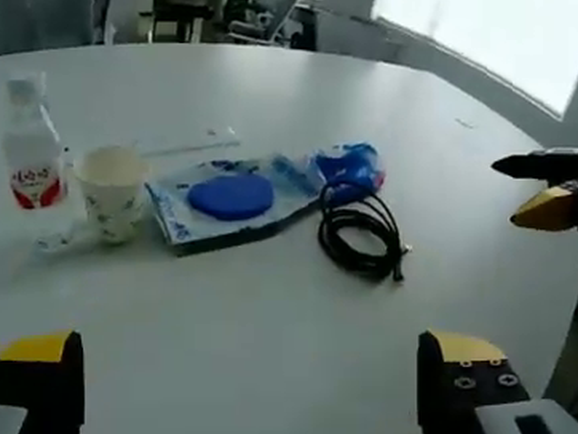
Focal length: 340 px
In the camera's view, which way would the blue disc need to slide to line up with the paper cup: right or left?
Left.
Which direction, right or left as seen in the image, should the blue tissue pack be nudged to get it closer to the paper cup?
Left.
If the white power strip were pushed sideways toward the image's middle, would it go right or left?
Right.
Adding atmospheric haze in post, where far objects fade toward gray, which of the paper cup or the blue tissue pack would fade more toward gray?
The blue tissue pack.
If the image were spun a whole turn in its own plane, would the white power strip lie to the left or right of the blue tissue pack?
Left.
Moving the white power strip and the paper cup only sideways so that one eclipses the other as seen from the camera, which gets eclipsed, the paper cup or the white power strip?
The white power strip.
